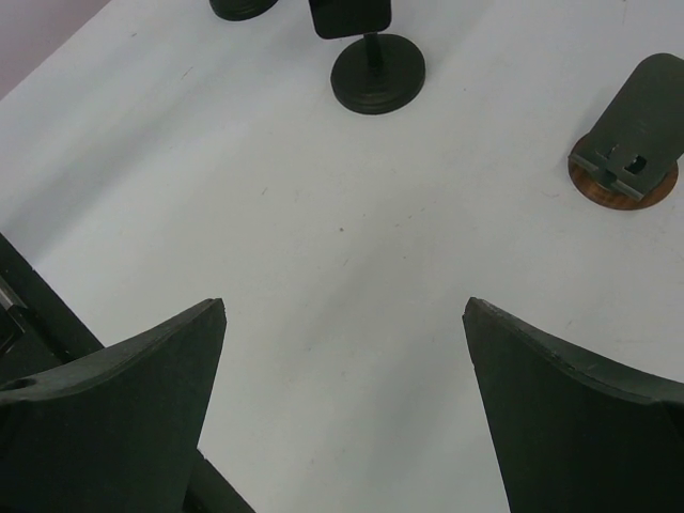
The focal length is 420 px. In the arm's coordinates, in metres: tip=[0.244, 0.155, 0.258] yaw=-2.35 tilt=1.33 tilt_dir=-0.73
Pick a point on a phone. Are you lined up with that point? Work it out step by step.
Phone: at (338, 18)
Spot straight below the gripper: (396, 395)
Gap right in the picture: about -0.026 m
Gap up in the picture: about 0.306 m
Picture right, in the arm's axes = (cos(yaw), sin(yaw)) = (cos(-2.35), sin(-2.35)) = (-0.703, -0.711)
Picture up, in the arm's axes = (-sin(yaw), cos(yaw)) = (0.711, -0.703)
Move = gap right * picture right + gap up * picture up = -0.026 * (-0.703, -0.711) + 0.306 * (0.711, -0.703) = (0.236, -0.197) m
Target = tip + move = (0.244, 0.155) + (0.236, -0.197) = (0.480, -0.042) m
Distance to move = sqrt(0.236^2 + (-0.197)^2) = 0.307 m
Lined up (within 0.02 m)? 0.307 >= 0.02, so no
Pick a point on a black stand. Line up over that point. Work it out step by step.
Black stand: at (378, 74)
Spot straight below the gripper: (396, 395)
Gap right in the picture: about 0.000 m
Gap up in the picture: about 0.354 m
Picture right, in the arm's axes = (cos(yaw), sin(yaw)) = (cos(-2.35), sin(-2.35)) = (-0.703, -0.711)
Picture up, in the arm's axes = (-sin(yaw), cos(yaw)) = (0.711, -0.703)
Move = gap right * picture right + gap up * picture up = 0.000 * (-0.703, -0.711) + 0.354 * (0.711, -0.703) = (0.252, -0.249) m
Target = tip + move = (0.244, 0.155) + (0.252, -0.249) = (0.496, -0.094) m
Distance to move = sqrt(0.252^2 + (-0.249)^2) = 0.354 m
Already lined up (within 0.02 m)? 0.354 >= 0.02, so no
